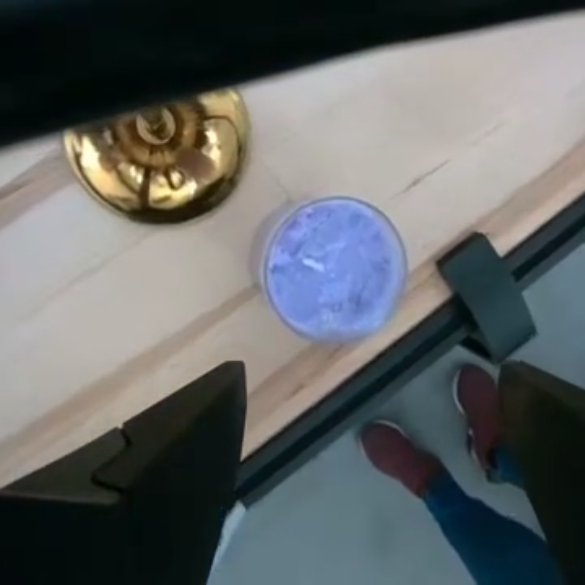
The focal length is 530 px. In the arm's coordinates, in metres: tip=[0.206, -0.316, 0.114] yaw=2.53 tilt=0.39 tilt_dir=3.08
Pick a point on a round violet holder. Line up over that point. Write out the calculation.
Round violet holder: at (330, 268)
Where the gripper would land: (281, 320)
Error right in the image ≈ 0.017 m
Error up in the image ≈ 0.018 m
Image right, in the arm's axes = (cos(yaw), sin(yaw)) = (cos(2.53), sin(2.53)) = (-0.819, 0.574)
Image up, in the arm's axes = (-sin(yaw), cos(yaw)) = (-0.574, -0.819)
Move = error right · image right + error up · image up = 0.017 · (-0.819, 0.574) + 0.018 · (-0.574, -0.819) = (-0.024, -0.005) m
Target = tip + move = (0.206, -0.316) + (-0.024, -0.005) = (0.182, -0.321) m
Distance to move = √((-0.024)² + (-0.005)²) = 0.025 m
Already lined up (within 0.02 m)? 0.025 ≥ 0.02, so no
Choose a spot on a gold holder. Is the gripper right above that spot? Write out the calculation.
Gold holder: at (156, 160)
Where the gripper would land: (281, 320)
Error right in the image ≈ -0.039 m
Error up in the image ≈ 0.057 m
Image right, in the arm's axes = (cos(yaw), sin(yaw)) = (cos(2.53), sin(2.53)) = (-0.819, 0.574)
Image up, in the arm's axes = (-sin(yaw), cos(yaw)) = (-0.574, -0.819)
Move = error right · image right + error up · image up = -0.039 · (-0.819, 0.574) + 0.057 · (-0.574, -0.819) = (-0.001, -0.069) m
Target = tip + move = (0.206, -0.316) + (-0.001, -0.069) = (0.205, -0.385) m
Distance to move = √((-0.001)² + (-0.069)²) = 0.069 m
Lined up (within 0.02 m)? 0.069 ≥ 0.02, so no
